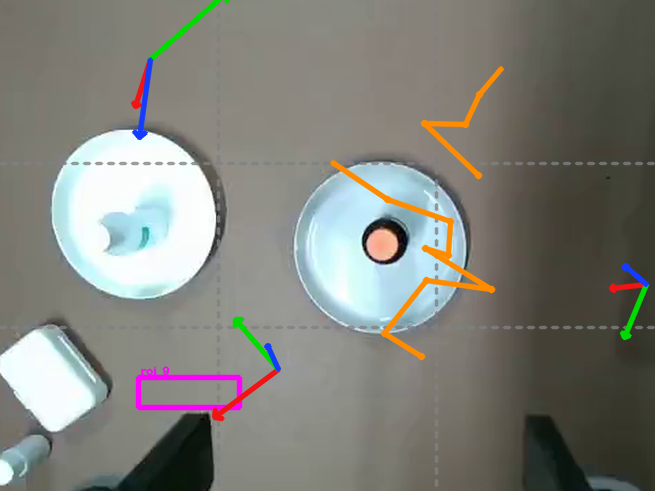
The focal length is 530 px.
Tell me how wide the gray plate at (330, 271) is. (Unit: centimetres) 18.9
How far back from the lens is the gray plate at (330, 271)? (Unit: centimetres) 58.9
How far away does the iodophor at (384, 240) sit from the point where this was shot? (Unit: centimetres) 48.5
